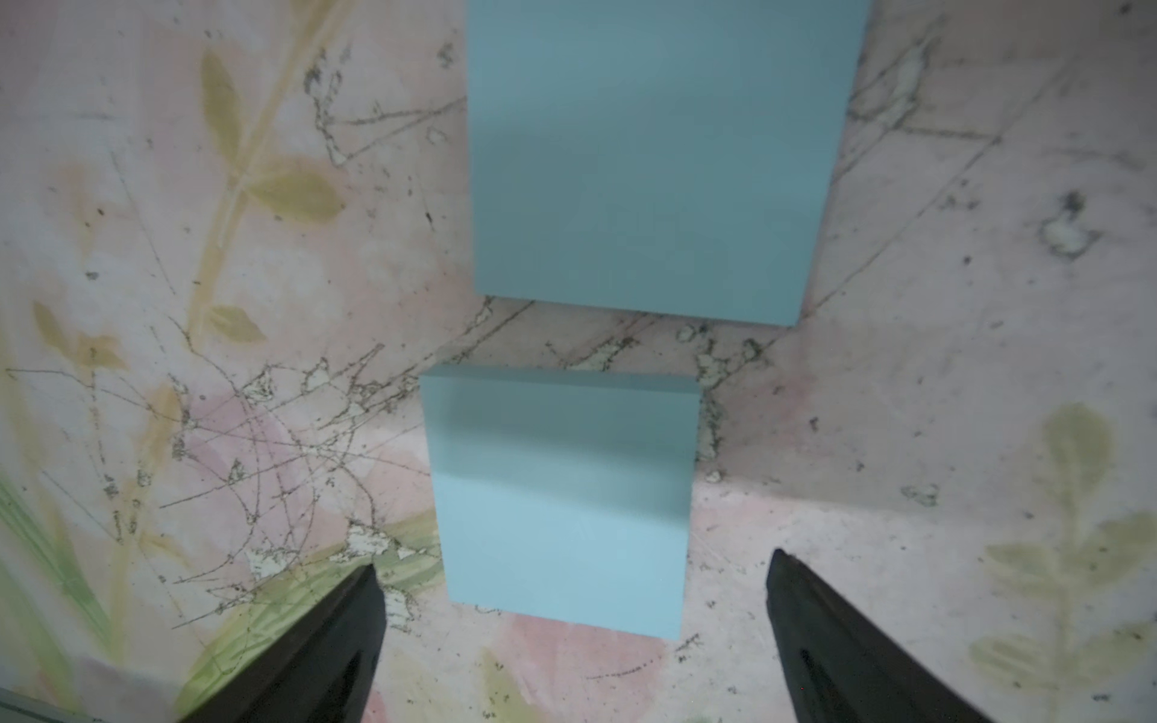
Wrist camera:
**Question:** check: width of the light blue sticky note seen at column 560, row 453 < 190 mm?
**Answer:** Yes.

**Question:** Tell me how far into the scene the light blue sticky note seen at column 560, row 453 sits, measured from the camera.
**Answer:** 113 mm.

